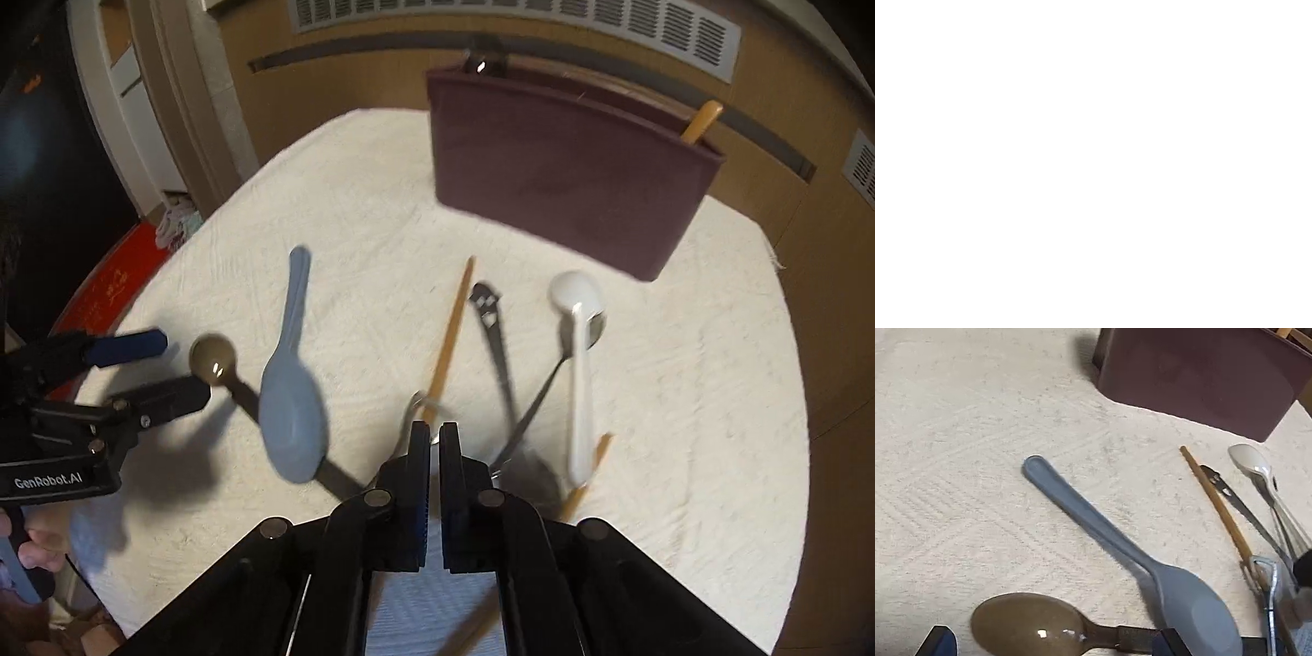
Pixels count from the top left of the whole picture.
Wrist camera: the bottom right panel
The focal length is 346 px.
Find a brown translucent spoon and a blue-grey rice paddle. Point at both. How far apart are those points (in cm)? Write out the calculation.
Brown translucent spoon: pixel (1031, 630), depth ≈ 14.0 cm
Blue-grey rice paddle: pixel (1163, 574), depth ≈ 15.4 cm
Gap across the image ≈ 6.4 cm
Depth gap = 15.4 − 14.0 = 1.4 cm
Straight-line distance = √(gap across the image² + depth gap²) = √(6.4² + 1.4²) = 6.6 cm
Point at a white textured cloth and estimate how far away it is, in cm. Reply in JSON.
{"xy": [917, 495], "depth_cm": 17.1}
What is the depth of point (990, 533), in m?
0.166
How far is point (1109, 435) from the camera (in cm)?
22.7
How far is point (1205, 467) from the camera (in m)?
0.231
